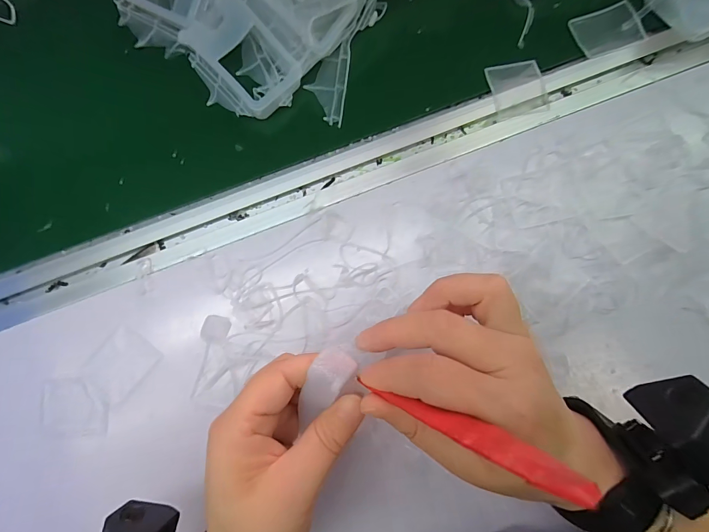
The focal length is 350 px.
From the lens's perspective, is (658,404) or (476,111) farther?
(476,111)

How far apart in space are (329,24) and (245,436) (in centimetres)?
31.0

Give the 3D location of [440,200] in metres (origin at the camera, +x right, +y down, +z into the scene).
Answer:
(0.069, -0.053, 0.280)

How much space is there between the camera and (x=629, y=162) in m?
0.284

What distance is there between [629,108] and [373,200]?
23.5cm

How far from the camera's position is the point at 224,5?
29.2 centimetres

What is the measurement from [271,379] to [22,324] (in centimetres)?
24.9

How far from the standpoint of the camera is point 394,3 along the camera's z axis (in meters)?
0.343

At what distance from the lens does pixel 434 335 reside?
0.515 feet

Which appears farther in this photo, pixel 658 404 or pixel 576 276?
pixel 576 276

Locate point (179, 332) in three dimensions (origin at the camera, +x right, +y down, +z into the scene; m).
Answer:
(-0.138, 0.052, 0.272)

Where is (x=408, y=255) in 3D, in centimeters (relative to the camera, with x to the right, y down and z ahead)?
(4.3, -0.8, 27.4)

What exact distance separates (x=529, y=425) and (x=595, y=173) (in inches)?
9.17

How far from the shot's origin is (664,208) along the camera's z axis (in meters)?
0.271

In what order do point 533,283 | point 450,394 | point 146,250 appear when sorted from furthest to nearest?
1. point 146,250
2. point 533,283
3. point 450,394

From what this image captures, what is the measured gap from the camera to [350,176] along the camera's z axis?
0.964 ft

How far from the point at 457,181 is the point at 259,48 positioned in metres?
0.212

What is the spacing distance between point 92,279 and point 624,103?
0.471 metres

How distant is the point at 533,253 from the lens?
0.858 ft

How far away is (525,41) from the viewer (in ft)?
1.007

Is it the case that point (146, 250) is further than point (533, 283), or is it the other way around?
point (146, 250)

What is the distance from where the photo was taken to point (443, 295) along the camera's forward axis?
168 mm

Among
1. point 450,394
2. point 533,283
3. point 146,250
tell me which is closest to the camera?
point 450,394
